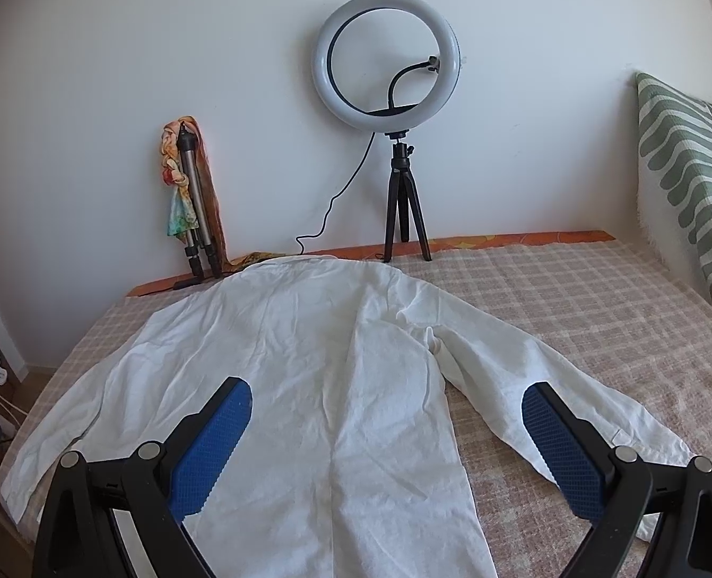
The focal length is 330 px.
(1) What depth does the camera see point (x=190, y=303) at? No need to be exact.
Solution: 52 centimetres.
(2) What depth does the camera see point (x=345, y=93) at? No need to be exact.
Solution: 50 centimetres.
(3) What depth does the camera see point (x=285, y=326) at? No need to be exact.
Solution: 42 centimetres.
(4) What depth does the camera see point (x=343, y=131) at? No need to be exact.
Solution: 53 centimetres.
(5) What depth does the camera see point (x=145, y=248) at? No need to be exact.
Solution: 66 centimetres.
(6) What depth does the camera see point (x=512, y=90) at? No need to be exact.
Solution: 47 centimetres.
